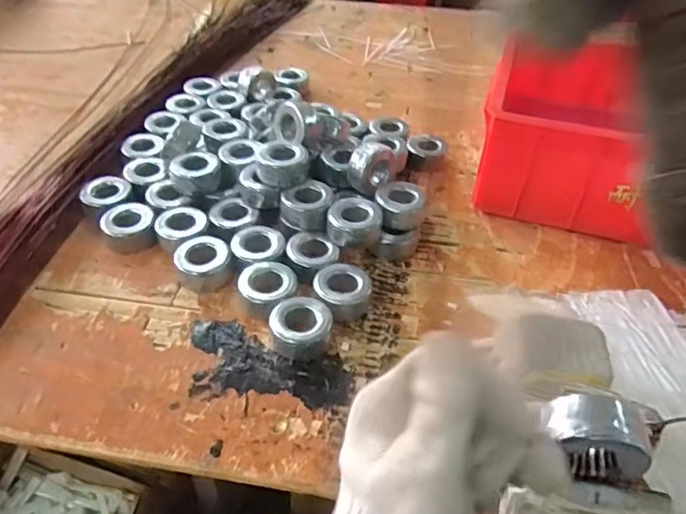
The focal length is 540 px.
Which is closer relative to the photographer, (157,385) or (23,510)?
(157,385)

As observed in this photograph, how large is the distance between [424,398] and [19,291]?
531 mm

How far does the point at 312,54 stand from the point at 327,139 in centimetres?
49.0

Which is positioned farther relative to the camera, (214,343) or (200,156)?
(200,156)

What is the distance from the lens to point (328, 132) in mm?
733

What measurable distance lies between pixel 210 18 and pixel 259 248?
2.898ft

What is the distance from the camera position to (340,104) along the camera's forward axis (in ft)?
3.267

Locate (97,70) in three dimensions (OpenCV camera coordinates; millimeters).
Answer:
(-469, -356, 1024)

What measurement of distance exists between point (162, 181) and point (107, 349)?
0.835 ft

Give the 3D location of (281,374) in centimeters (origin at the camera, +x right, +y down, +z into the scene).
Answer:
(-6.0, 11.6, 53.4)

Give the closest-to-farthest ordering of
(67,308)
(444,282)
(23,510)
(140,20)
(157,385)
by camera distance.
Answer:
(157,385)
(67,308)
(444,282)
(23,510)
(140,20)

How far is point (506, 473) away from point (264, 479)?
258mm

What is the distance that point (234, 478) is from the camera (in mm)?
462

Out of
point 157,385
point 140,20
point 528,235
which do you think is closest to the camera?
point 157,385

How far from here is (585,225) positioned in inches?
27.66

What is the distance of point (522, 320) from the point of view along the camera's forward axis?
44.8 centimetres

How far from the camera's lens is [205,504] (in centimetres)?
87.1

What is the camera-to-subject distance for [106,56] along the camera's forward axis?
3.579 ft

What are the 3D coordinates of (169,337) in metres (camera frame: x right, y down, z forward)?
(-0.181, 0.084, 0.560)

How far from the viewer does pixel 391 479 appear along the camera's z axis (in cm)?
23.0

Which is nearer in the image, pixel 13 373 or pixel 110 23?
pixel 13 373

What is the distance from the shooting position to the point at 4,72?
41.62 inches

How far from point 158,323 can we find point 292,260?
0.160m
